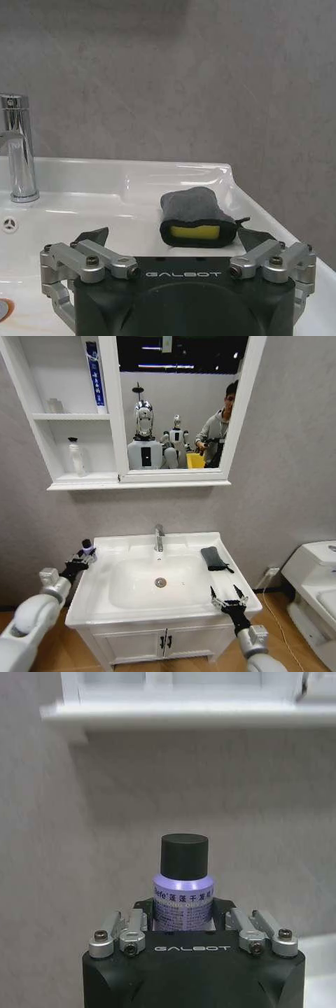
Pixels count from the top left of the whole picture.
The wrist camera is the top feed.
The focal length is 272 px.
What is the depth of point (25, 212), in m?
0.463
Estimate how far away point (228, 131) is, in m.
0.569
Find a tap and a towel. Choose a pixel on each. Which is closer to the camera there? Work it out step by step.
Tap: pixel (15, 148), depth ≈ 47.2 cm
Towel: pixel (197, 218), depth ≈ 35.0 cm
Compare the depths: 35.0 < 47.2
Closer to the camera: towel
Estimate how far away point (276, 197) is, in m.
0.604
